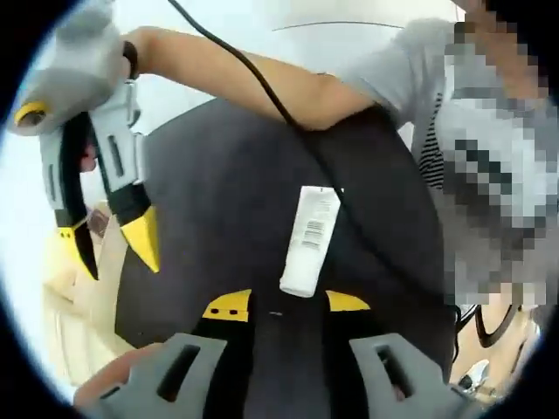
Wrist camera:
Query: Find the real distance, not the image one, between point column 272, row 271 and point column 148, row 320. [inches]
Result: 7.3 in
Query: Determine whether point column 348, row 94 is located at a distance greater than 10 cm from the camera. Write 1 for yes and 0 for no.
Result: 1
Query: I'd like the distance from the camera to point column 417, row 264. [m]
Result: 0.131 m
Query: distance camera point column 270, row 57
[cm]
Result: 36.5 cm
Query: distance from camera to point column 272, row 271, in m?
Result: 0.164 m
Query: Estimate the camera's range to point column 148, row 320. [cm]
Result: 15.9 cm
